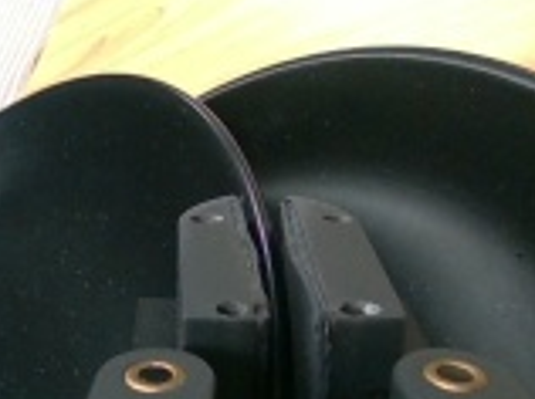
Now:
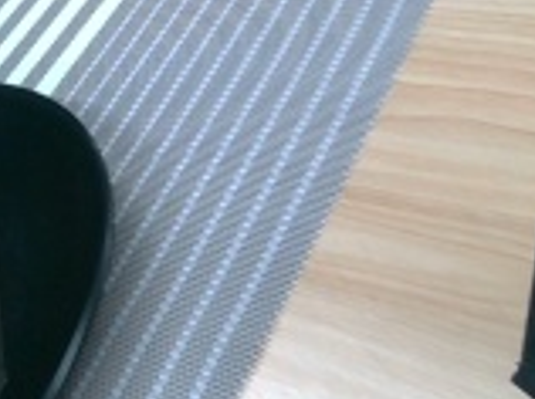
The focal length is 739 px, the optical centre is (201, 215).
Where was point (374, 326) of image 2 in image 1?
[82, 17]
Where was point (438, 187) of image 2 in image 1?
out of view
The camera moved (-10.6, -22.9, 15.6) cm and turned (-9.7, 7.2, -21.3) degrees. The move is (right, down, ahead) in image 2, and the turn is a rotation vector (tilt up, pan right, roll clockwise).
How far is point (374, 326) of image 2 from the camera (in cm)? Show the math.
In image 1: (82, 17)
Lens distortion: small
With the camera's turn undone = (82, 17) rotated by (9.7, -7.2, 21.3) degrees = (88, -180)
Shift in y = -180 − 326 = -506 px
Pixels from centre = -180 − 215 = -395 px
Depth = (focal length × move down − pixels from centre × move ahead) ÷ shift = (739 × (-22.9) − (-395) × 15.6) ÷ (-506) = (-16923.1 − (-6162)) ÷ (-506) = -10761.1 ÷ (-506) = 21.3 cm
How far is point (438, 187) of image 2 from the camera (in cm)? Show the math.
In image 1: out of view, so can't triangulate
Estimated depth ≈ 23.1 cm
